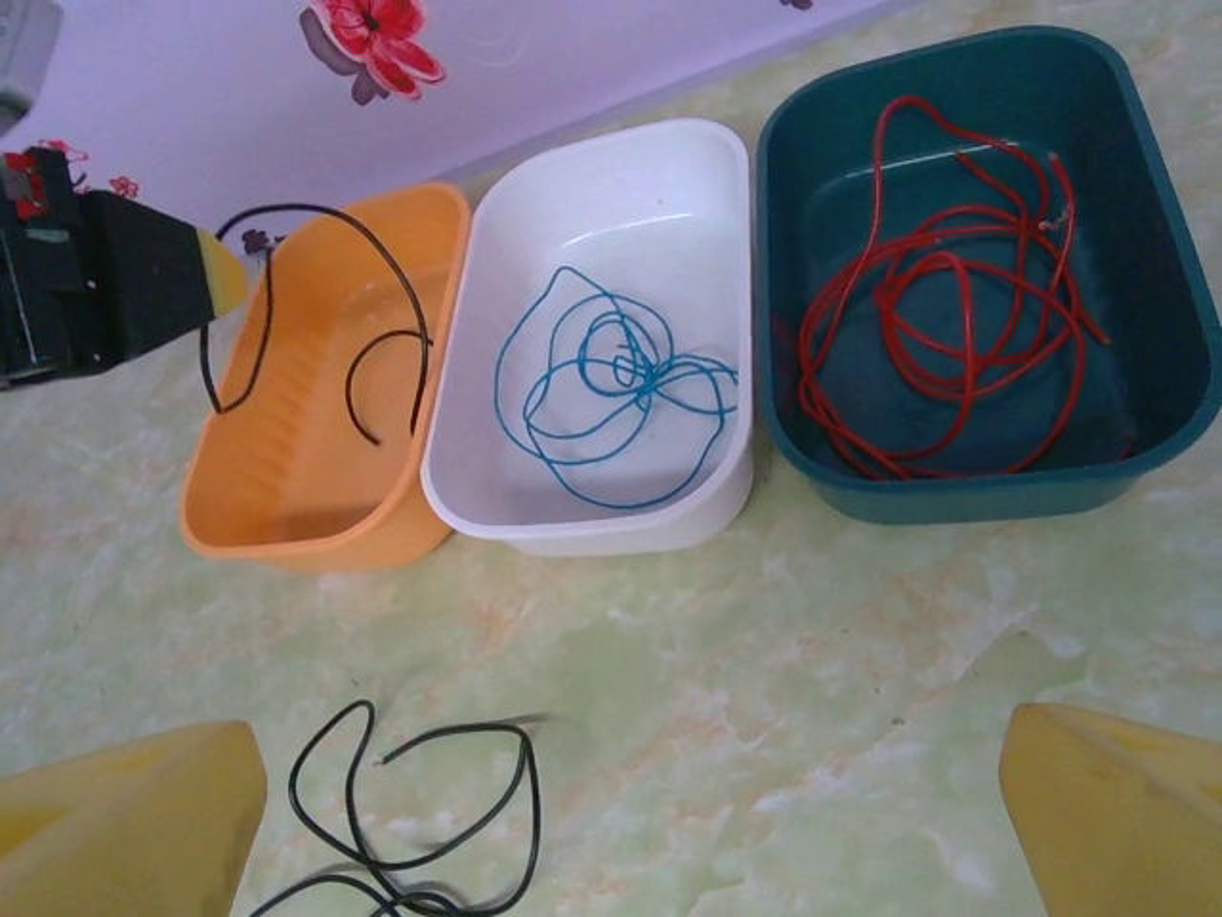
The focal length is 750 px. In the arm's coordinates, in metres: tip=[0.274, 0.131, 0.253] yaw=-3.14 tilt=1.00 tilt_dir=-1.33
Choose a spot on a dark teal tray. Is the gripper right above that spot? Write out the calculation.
Dark teal tray: pixel (1051, 90)
Going straight down, the gripper lands at: (852, 840)
Gap right in the image ≈ 0.156 m
Gap up in the image ≈ 0.324 m
Image right, in the arm's axes = (cos(yaw), sin(yaw)) = (cos(-3.14), sin(-3.14)) = (-1.000, -0.002)
Image up, in the arm's axes = (-sin(yaw), cos(yaw)) = (0.002, -1.000)
Move = gap right × image right + gap up × image up = 0.156 × (-1.000, -0.002) + 0.324 × (0.002, -1.000) = (-0.155, -0.324) m
Target = tip + move = (0.274, 0.131) + (-0.155, -0.324) = (0.119, -0.193) m
Distance to move = √((-0.155)² + (-0.324)²) = 0.359 m
Lined up (within 0.02 m)? 0.359 ≥ 0.02, so no
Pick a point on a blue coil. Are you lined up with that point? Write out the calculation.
Blue coil: pixel (638, 371)
Going straight down, the gripper lands at: (852, 840)
Gap right in the image ≈ -0.077 m
Gap up in the image ≈ 0.239 m
Image right, in the arm's axes = (cos(yaw), sin(yaw)) = (cos(-3.14), sin(-3.14)) = (-1.000, -0.002)
Image up, in the arm's axes = (-sin(yaw), cos(yaw)) = (0.002, -1.000)
Move = gap right × image right + gap up × image up = -0.077 × (-1.000, -0.002) + 0.239 × (0.002, -1.000) = (0.077, -0.239) m
Target = tip + move = (0.274, 0.131) + (0.077, -0.239) = (0.351, -0.108) m
Distance to move = √(0.077² + (-0.239)²) = 0.251 m
Lined up (within 0.02 m)? 0.251 ≥ 0.02, so no
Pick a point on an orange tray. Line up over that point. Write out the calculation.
Orange tray: pixel (287, 488)
Going straight down, the gripper lands at: (852, 840)
Gap right in the image ≈ -0.313 m
Gap up in the image ≈ 0.210 m
Image right, in the arm's axes = (cos(yaw), sin(yaw)) = (cos(-3.14), sin(-3.14)) = (-1.000, -0.002)
Image up, in the arm's axes = (-sin(yaw), cos(yaw)) = (0.002, -1.000)
Move = gap right × image right + gap up × image up = -0.313 × (-1.000, -0.002) + 0.210 × (0.002, -1.000) = (0.313, -0.209) m
Target = tip + move = (0.274, 0.131) + (0.313, -0.209) = (0.587, -0.078) m
Distance to move = √(0.313² + (-0.209)²) = 0.376 m
Lined up before the move (within 0.02 m)? 0.376 ≥ 0.02, so no
